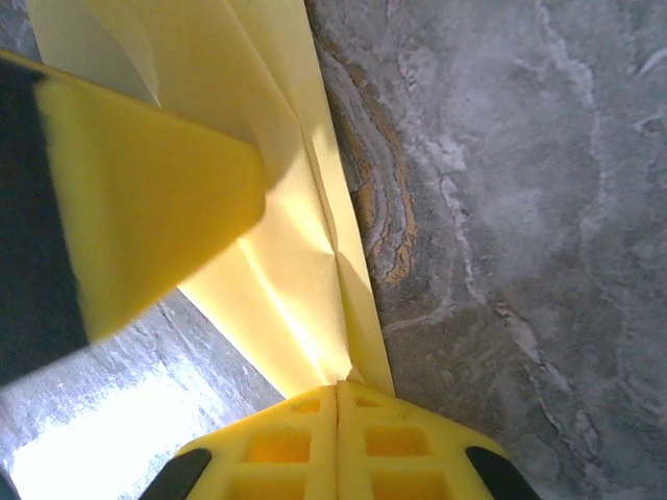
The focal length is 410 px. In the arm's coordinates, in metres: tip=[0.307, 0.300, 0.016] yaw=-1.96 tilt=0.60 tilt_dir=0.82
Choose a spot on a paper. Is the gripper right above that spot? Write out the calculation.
Paper: pixel (230, 65)
Going straight down, the gripper lands at: (344, 399)
Offset right in the picture ≈ -0.023 m
Offset up in the picture ≈ 0.074 m
Picture right, in the arm's axes = (cos(yaw), sin(yaw)) = (cos(-1.96), sin(-1.96)) = (-0.379, -0.925)
Picture up, in the arm's axes = (-sin(yaw), cos(yaw)) = (0.925, -0.379)
Move = offset right · picture right + offset up · picture up = -0.023 · (-0.379, -0.925) + 0.074 · (0.925, -0.379) = (0.077, -0.007) m
Target = tip + move = (0.307, 0.300) + (0.077, -0.007) = (0.384, 0.293) m
Distance to move = √(0.077² + (-0.007)²) = 0.077 m
Lined up (within 0.02 m)? 0.077 ≥ 0.02, so no
